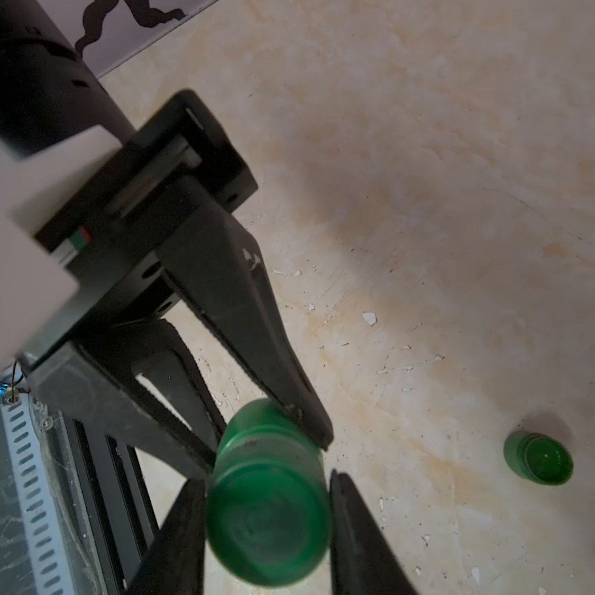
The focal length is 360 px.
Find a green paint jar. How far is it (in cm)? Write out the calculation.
Location: (269, 502)
Endpoints: (208, 493), (327, 493)
Apparent span = 327 − 208 = 119 px
Real span ≈ 2.9 cm
Depth = focal length × real span ÷ apparent span = 360 × 2.9 ÷ 119 = 8.8 cm
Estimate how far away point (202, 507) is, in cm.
8.6
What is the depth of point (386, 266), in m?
0.343
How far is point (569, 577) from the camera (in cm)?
26.0
